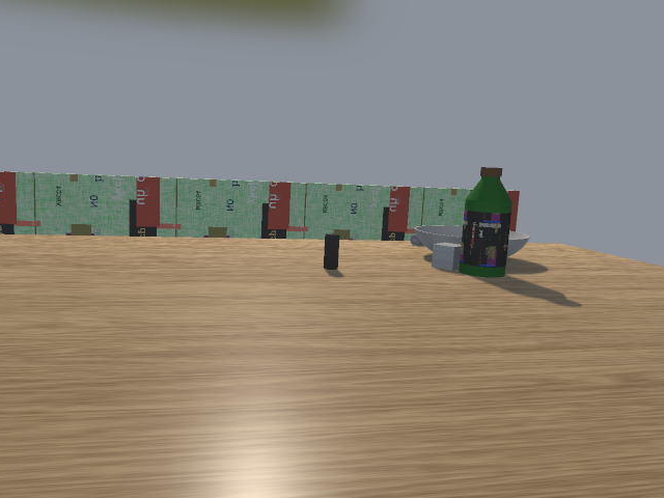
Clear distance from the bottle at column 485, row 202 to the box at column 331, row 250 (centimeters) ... 18.6
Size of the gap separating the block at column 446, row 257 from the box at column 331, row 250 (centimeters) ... 16.1
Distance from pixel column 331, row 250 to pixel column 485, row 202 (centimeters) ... 22.8
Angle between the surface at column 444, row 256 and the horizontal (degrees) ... 90
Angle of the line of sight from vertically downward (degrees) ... 82
